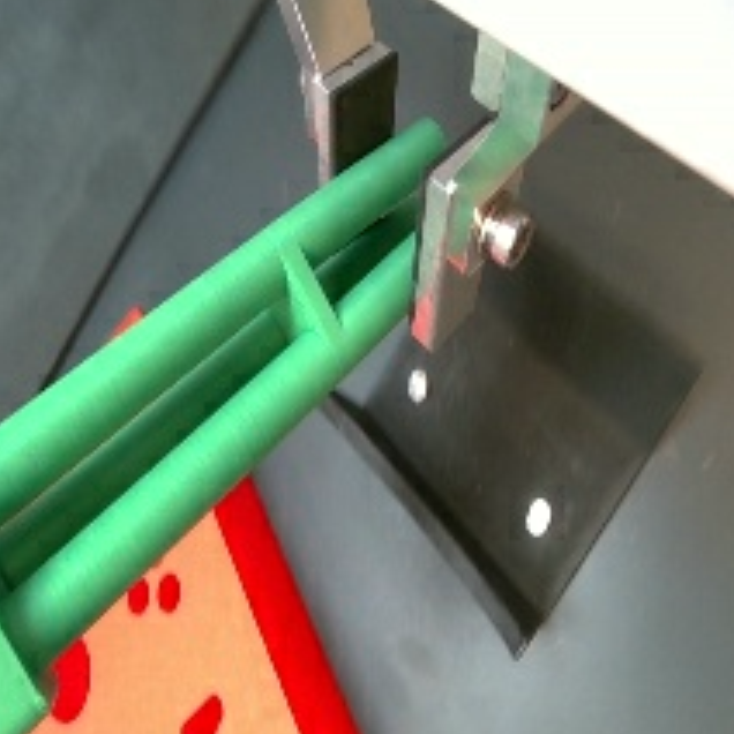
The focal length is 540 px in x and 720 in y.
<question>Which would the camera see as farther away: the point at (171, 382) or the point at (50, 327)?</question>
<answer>point at (50, 327)</answer>
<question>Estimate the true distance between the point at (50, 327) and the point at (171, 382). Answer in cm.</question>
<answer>32.5</answer>
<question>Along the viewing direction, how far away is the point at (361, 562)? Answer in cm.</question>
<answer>28.5</answer>
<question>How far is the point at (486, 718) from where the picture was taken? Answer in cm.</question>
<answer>24.9</answer>
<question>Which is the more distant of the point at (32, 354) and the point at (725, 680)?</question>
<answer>point at (32, 354)</answer>
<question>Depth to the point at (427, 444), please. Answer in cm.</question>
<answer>27.5</answer>
